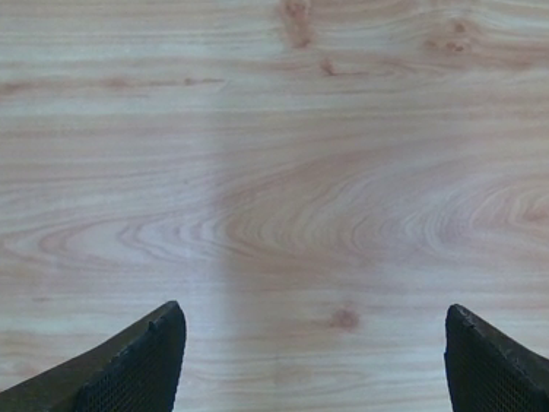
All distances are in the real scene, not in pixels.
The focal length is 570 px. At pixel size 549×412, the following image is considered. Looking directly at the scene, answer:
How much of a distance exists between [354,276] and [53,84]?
0.635ft

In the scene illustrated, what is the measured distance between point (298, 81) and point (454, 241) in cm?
12.7

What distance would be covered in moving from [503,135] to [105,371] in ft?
0.932

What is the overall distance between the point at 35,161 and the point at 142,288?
0.088 m

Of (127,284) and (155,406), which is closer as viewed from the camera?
(155,406)

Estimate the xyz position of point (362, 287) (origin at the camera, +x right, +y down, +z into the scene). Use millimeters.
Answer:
(51, 47, 323)

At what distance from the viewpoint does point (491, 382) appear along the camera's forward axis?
10.6 cm

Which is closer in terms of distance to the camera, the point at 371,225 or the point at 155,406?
the point at 155,406

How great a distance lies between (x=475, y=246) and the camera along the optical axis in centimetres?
32.4

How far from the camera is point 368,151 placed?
32.0 cm

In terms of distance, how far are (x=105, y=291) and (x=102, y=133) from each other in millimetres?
86

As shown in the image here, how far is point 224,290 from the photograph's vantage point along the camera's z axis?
0.321m

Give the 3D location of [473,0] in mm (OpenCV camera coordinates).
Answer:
(112, -115, 319)

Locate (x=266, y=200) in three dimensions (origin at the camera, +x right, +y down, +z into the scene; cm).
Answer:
(-0.4, -0.2, 32.0)

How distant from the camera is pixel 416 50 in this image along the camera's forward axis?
1.047ft

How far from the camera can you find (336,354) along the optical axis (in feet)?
1.064

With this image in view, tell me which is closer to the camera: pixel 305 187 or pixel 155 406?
pixel 155 406

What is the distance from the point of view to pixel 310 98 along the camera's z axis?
31.9cm

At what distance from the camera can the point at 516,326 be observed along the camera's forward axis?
327mm

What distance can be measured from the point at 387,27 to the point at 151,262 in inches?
7.27

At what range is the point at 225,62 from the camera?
0.317 m
